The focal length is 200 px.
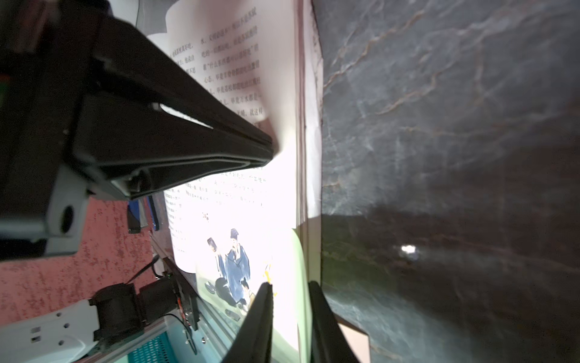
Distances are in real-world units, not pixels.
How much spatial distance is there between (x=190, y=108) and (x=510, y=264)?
0.133 m

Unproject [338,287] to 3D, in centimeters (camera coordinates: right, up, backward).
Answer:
(3.1, -6.0, -12.0)

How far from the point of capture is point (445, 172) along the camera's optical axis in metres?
0.075

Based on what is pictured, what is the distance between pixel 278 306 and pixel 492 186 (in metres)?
0.144

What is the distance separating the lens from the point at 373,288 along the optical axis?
0.104m

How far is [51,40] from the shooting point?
0.221ft

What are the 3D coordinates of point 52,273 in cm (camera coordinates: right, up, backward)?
(-60.7, -23.0, -52.7)

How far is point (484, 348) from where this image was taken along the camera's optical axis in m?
0.075

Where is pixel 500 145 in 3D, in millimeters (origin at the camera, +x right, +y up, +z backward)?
(68, 10, -64)

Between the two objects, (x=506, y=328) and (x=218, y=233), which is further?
(x=218, y=233)

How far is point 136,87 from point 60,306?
789 millimetres

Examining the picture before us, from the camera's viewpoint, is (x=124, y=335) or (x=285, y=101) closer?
(x=285, y=101)

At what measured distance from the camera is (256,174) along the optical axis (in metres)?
0.144

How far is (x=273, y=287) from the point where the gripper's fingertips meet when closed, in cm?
6.4

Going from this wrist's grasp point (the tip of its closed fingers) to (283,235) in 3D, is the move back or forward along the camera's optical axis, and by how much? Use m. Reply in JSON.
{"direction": "forward", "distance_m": 0.044}

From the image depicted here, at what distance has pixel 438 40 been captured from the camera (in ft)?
0.233

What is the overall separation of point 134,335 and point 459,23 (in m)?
0.496

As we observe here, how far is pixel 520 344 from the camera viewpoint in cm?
6.7

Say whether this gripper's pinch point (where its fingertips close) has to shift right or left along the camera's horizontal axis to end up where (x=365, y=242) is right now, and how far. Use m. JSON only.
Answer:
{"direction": "right", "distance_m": 0.040}

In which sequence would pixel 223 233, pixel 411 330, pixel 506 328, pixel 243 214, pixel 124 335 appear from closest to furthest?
pixel 506 328 → pixel 411 330 → pixel 243 214 → pixel 223 233 → pixel 124 335

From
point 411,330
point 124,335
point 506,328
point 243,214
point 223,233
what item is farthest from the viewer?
point 124,335

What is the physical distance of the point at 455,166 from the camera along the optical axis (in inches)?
2.86

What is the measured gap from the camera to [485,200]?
2.69 inches

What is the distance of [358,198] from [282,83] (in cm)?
7.3

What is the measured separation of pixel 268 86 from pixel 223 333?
1.012 ft

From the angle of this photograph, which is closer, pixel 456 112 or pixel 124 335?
pixel 456 112

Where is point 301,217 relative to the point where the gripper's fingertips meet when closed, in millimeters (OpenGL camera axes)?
(9, 28, -33)
